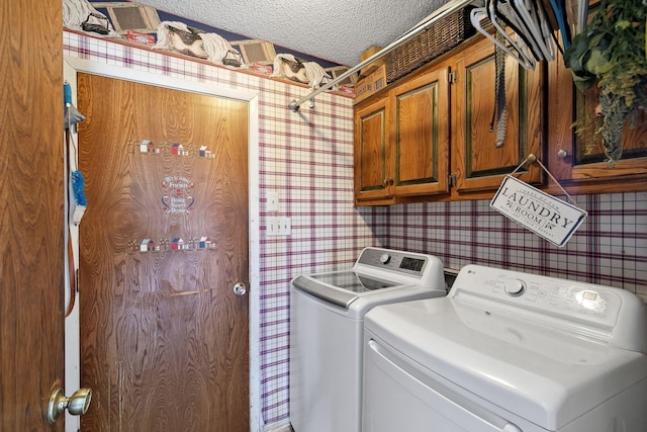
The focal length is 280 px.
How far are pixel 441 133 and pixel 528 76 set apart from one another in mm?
393

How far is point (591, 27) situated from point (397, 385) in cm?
116

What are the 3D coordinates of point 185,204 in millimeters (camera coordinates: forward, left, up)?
(1545, 748, 60)

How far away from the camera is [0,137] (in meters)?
0.47

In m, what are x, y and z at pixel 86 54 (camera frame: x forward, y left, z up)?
(1.35, 1.12, 0.76)

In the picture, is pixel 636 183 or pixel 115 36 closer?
pixel 636 183

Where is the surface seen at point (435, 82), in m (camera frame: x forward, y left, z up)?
(1.41, -0.55, 0.66)

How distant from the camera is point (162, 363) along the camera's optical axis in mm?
1486

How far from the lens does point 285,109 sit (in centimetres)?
184

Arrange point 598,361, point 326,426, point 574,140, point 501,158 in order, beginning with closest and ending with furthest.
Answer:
point 598,361 < point 574,140 < point 501,158 < point 326,426

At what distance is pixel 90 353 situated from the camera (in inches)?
53.2

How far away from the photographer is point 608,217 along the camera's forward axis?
117 centimetres

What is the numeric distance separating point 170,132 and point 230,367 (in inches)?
53.7

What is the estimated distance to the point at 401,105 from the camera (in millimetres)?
1618

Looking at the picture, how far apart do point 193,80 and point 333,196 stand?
1095mm

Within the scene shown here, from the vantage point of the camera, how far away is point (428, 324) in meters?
0.97

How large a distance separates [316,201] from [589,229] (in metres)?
1.41

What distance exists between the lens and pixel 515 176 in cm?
111

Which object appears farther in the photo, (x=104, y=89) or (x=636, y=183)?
(x=104, y=89)

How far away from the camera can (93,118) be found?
136 cm

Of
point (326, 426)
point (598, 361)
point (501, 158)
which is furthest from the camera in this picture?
point (326, 426)

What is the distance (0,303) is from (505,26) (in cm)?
168

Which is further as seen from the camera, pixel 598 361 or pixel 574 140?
pixel 574 140
